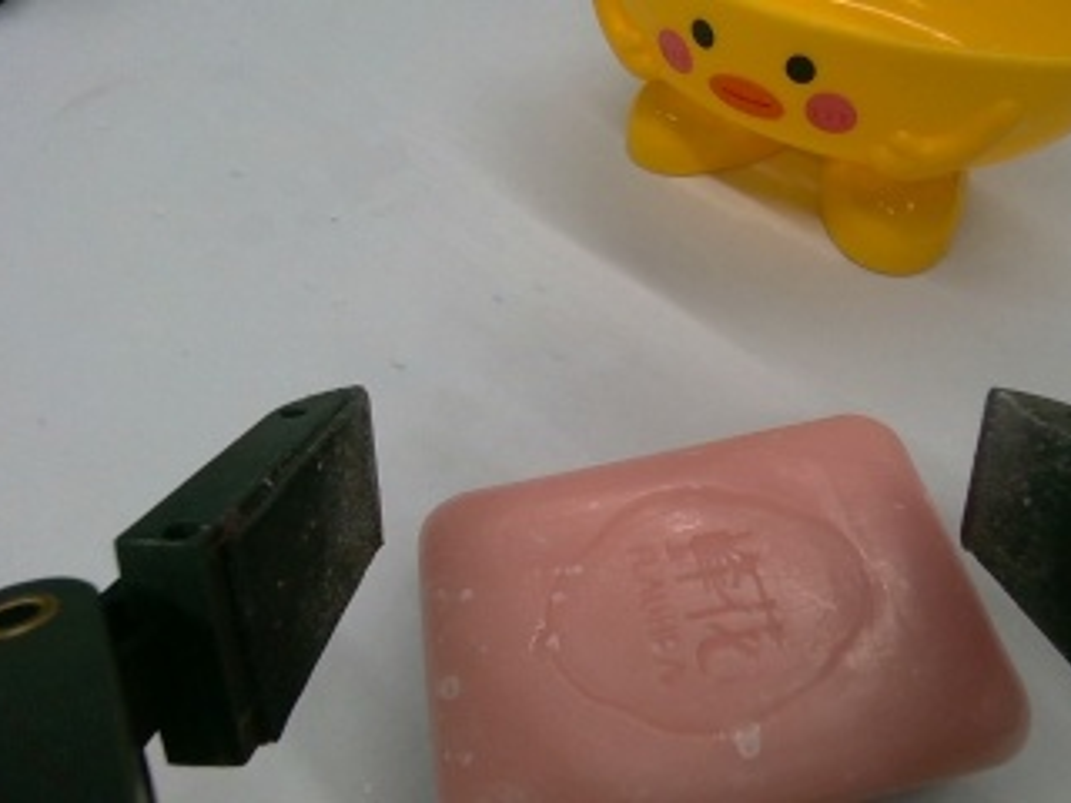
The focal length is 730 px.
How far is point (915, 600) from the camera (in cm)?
9.7
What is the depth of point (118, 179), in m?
0.198
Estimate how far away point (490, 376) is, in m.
0.156
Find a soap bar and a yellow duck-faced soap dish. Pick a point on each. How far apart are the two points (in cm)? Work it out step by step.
Soap bar: pixel (714, 640), depth ≈ 9.4 cm
Yellow duck-faced soap dish: pixel (915, 92), depth ≈ 12.5 cm
Gap in the image plane ≈ 9.3 cm
Depth gap = 12.5 − 9.4 = 3.1 cm
Total distance = √(gap in the image plane² + depth gap²) = √(9.3² + 3.1²) = 9.8 cm
